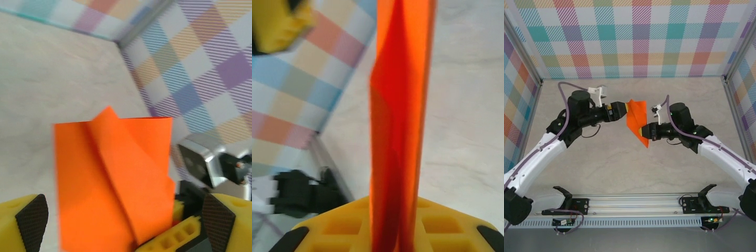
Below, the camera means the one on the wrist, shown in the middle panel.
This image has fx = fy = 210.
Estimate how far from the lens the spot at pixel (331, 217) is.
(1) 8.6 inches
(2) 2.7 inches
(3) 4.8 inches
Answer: 2
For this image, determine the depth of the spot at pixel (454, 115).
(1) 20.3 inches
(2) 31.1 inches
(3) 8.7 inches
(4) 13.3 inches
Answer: 4
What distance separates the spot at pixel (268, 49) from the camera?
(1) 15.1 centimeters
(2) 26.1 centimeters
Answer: 1
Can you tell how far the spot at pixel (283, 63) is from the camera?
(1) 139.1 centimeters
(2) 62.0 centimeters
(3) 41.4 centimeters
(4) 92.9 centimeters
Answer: 2
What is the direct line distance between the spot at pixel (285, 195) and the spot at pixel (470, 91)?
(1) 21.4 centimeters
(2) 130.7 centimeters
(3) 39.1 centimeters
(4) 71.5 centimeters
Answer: 3
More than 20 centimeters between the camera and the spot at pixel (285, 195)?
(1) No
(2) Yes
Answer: 2
